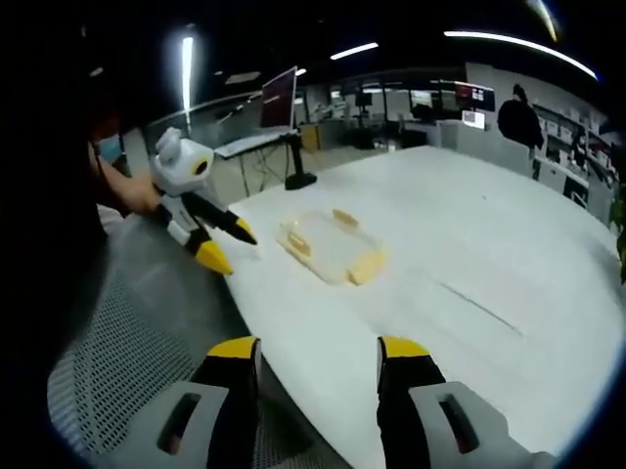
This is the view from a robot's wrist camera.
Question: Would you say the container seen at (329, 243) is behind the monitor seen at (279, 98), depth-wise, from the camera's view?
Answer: Nope.

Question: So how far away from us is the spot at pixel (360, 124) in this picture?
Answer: About 462.2 cm.

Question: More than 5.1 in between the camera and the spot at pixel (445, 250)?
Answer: Yep.

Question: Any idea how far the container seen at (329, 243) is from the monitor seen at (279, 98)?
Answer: About 65.4 cm.

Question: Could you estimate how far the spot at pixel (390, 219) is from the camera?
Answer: About 37.8 cm.

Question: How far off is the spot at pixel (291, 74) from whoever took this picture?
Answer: About 54.3 cm.

